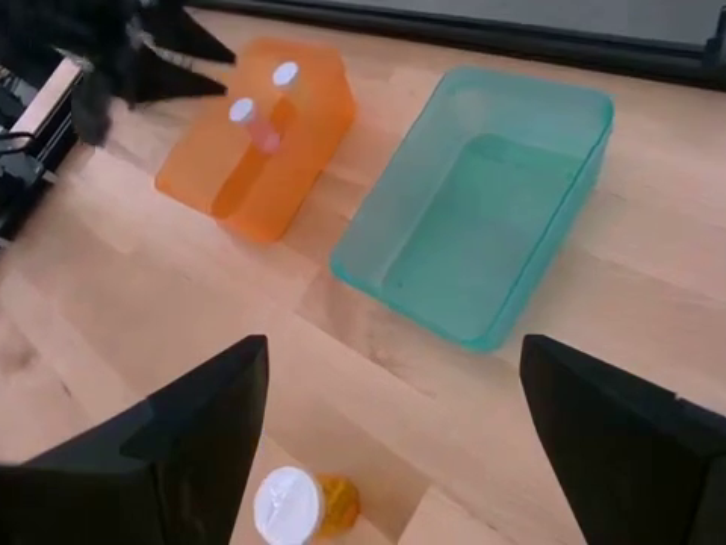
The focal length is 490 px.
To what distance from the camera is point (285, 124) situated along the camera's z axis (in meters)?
0.53

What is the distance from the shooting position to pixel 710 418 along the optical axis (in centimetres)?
6.7

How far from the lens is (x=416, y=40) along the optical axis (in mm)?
491

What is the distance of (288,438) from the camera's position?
38.8 cm

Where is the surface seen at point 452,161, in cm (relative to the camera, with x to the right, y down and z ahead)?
(7.6, -9.4, 41.4)

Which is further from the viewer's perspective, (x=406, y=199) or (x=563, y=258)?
(x=406, y=199)

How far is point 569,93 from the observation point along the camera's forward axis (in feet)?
1.08

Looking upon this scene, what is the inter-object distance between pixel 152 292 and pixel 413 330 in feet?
0.97

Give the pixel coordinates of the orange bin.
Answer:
(263, 144)

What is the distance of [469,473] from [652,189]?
0.23 meters

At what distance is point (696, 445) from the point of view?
0.06 metres

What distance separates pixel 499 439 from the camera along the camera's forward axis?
0.33 metres

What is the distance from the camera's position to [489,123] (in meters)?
0.40

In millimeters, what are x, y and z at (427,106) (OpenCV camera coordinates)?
(48, -124, 368)

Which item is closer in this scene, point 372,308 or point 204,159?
point 372,308

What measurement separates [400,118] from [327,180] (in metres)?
0.09

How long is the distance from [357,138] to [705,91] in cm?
28.3

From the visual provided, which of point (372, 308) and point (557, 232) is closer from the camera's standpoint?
point (557, 232)
